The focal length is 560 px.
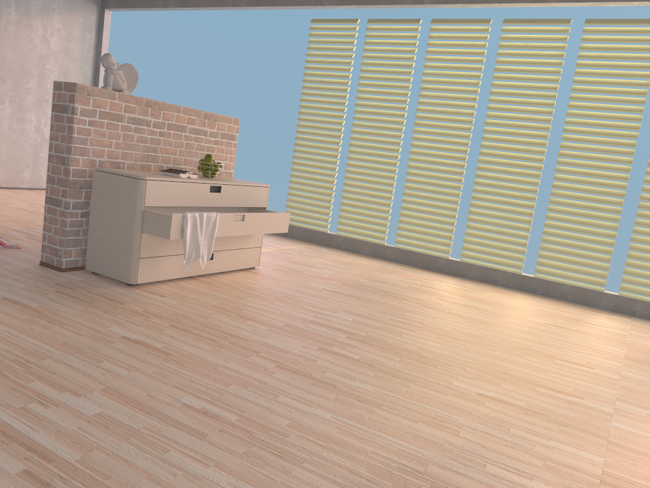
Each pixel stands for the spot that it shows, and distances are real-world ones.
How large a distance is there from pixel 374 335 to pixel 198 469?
152cm

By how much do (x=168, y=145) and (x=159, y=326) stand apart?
1.59 metres

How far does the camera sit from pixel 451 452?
5.71 ft

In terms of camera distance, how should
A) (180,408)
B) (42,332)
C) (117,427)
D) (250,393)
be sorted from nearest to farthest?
(117,427) → (180,408) → (250,393) → (42,332)

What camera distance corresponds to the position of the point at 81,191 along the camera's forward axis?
3.22 m

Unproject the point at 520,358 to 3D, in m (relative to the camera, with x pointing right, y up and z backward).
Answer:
(0.98, -0.57, -2.82)

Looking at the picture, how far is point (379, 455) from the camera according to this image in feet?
5.43

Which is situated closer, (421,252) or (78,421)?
(78,421)

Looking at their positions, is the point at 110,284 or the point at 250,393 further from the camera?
the point at 110,284

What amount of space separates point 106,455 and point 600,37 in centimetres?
453

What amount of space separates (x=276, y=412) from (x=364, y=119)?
4.00 m

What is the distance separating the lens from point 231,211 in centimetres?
391

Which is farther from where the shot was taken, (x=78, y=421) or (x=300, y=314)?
(x=300, y=314)

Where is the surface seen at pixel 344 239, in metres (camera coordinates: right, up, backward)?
(0.19, 0.04, -5.56)

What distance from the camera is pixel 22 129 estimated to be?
259 inches

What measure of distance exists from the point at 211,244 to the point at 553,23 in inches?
131

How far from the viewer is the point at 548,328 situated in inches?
140

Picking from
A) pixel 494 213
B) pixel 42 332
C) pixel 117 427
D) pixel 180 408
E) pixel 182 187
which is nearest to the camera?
pixel 117 427

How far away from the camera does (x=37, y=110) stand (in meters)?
6.69

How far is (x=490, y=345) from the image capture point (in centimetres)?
298

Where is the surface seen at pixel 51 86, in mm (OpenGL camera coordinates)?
(-3293, 1901, -6784)

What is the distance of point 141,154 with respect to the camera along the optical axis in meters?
3.54

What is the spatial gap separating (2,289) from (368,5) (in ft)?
13.4
